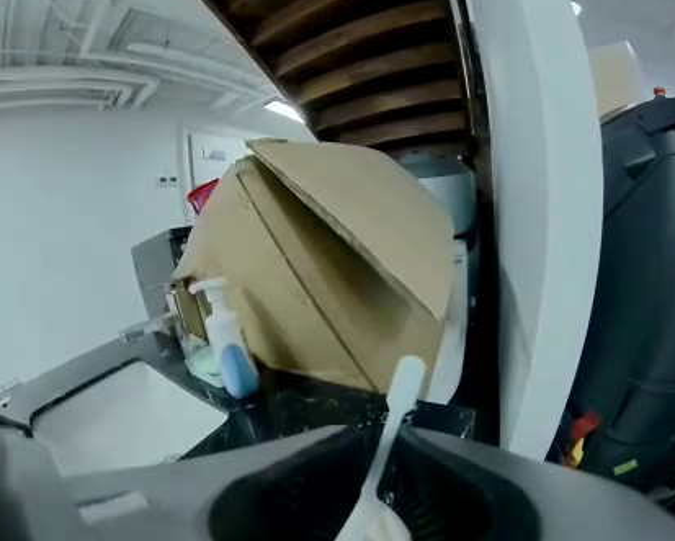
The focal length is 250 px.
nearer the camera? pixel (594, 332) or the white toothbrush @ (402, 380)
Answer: white toothbrush @ (402, 380)
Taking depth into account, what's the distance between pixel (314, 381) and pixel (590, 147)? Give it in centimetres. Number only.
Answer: 55.9
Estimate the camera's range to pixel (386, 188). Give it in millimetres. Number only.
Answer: 383
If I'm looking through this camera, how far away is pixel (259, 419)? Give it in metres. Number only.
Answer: 0.278
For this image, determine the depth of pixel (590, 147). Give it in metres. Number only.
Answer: 0.245
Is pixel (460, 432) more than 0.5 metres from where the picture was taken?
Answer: No.
